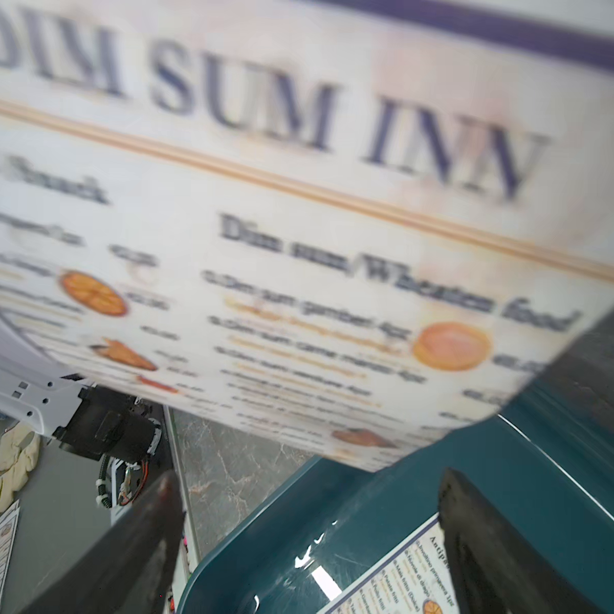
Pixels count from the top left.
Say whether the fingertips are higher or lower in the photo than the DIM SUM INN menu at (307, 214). lower
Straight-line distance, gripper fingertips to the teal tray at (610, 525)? 26.1 cm
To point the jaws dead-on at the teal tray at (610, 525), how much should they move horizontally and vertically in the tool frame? right by 20.2 cm; down by 14.3 cm
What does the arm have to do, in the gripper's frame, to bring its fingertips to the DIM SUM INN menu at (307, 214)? left by 0.1 cm; up by 7.3 cm; back by 0.3 cm
